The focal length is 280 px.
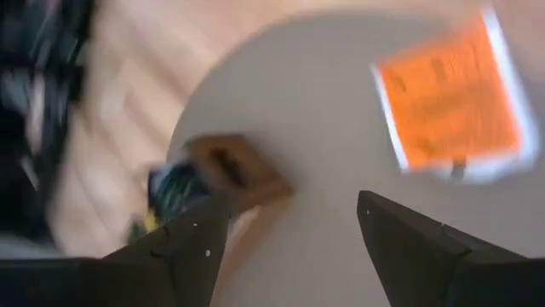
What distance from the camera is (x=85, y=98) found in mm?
430

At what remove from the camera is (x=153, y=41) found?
1.009 feet

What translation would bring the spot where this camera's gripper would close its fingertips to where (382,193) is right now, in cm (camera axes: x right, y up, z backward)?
(6.3, -0.6, -7.1)

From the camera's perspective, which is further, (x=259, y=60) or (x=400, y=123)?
(x=259, y=60)

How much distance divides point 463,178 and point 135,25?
358 millimetres

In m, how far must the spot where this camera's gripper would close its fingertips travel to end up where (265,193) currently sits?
0.09

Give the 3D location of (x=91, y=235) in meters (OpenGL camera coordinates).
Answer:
(-0.319, -0.144, -0.490)

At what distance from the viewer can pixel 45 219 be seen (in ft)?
1.94

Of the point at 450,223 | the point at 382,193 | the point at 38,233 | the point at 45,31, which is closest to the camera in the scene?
the point at 450,223

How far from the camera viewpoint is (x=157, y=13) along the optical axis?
296 millimetres

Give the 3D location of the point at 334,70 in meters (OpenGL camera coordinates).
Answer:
(0.044, 0.058, -0.189)

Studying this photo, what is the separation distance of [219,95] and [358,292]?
0.652 ft

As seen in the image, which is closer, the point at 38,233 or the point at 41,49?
the point at 41,49

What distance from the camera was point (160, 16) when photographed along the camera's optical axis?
295 mm

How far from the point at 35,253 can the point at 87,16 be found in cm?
49.5

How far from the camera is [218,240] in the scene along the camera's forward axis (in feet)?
0.29

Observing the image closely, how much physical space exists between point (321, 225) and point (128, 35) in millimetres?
318

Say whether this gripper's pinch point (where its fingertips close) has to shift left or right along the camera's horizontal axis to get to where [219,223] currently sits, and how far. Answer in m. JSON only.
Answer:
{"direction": "left", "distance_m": 0.027}

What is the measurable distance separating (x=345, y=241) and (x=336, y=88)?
110mm

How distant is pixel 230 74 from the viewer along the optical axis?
245 mm

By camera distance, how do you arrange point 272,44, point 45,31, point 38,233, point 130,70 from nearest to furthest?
point 272,44
point 130,70
point 45,31
point 38,233

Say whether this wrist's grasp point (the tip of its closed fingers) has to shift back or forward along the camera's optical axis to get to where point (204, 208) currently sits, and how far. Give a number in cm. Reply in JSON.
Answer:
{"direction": "back", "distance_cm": 2.4}

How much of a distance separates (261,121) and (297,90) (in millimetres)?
42

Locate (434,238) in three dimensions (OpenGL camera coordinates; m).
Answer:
(0.040, -0.020, -0.067)

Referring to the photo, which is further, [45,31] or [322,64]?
[45,31]

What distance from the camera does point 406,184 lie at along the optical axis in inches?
6.75

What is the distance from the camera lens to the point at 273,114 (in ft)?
0.73
